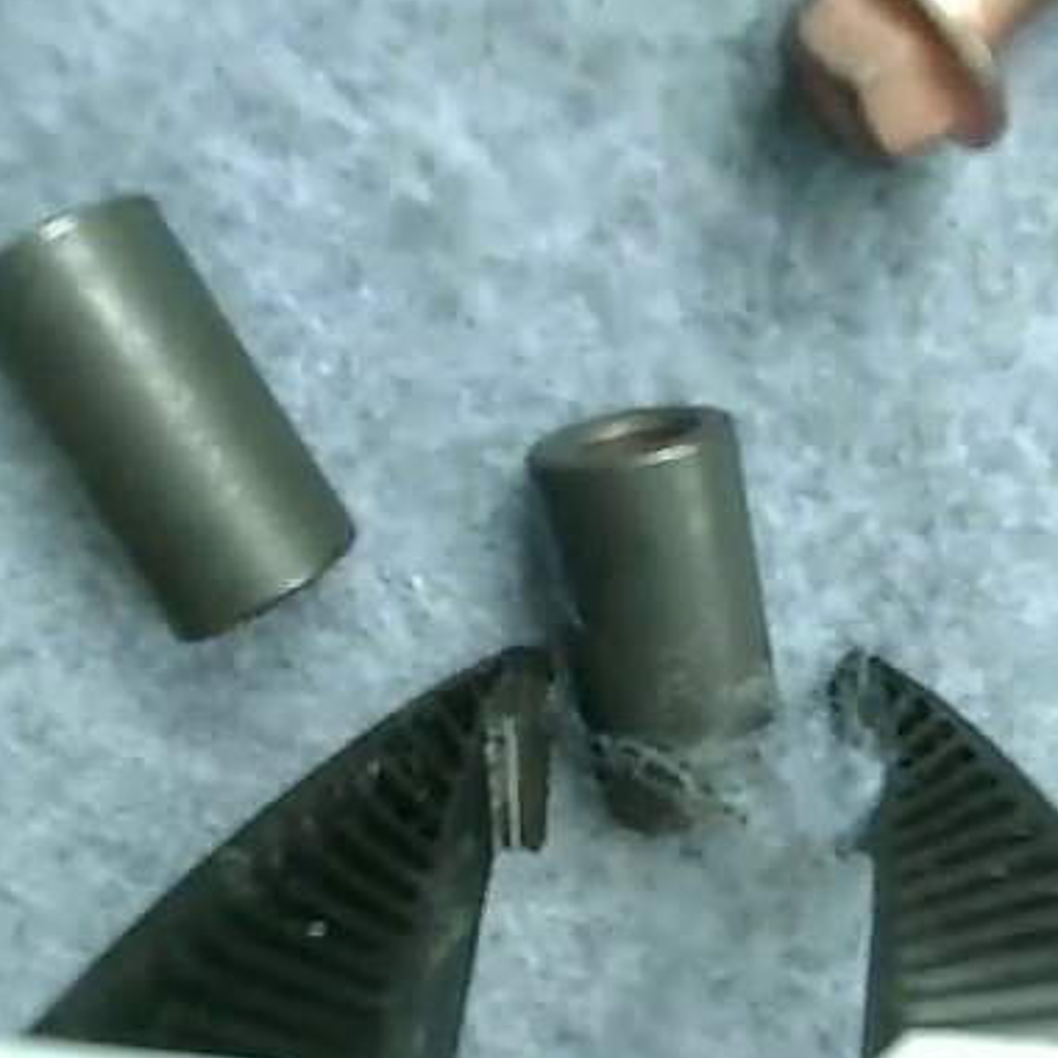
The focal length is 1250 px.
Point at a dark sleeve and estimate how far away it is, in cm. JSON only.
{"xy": [658, 574], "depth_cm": 9.9}
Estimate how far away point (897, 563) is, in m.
0.117
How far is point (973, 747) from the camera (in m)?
0.105
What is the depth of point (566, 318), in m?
0.110
